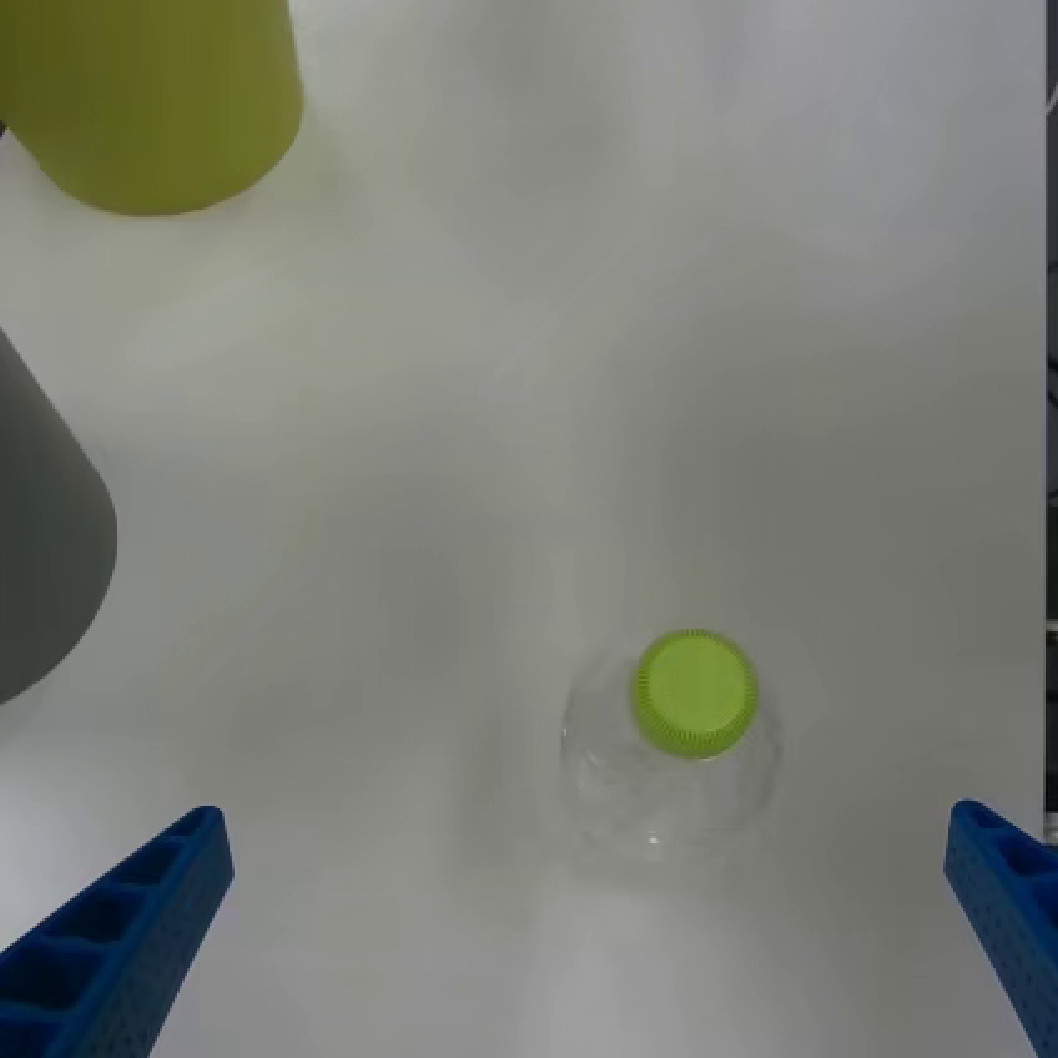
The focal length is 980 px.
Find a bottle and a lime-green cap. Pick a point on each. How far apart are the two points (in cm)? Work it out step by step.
Bottle: at (692, 739), depth ~ 23.4 cm
Lime-green cap: at (692, 694), depth ~ 23.7 cm
Offset across the image ~ 1.0 cm
Depth offset = 23.7 - 23.4 = 0.3 cm
Total distance = sqrt(offset across the image**2 + depth offset**2) = sqrt(1.0**2 + 0.3**2) = 1.0 cm
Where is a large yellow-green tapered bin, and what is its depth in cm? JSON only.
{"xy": [143, 3], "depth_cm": 42.6}
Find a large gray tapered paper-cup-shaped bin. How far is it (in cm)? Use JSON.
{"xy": [56, 525], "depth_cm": 39.8}
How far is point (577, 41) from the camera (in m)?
0.610
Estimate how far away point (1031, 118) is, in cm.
60.1
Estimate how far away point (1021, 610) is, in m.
0.476
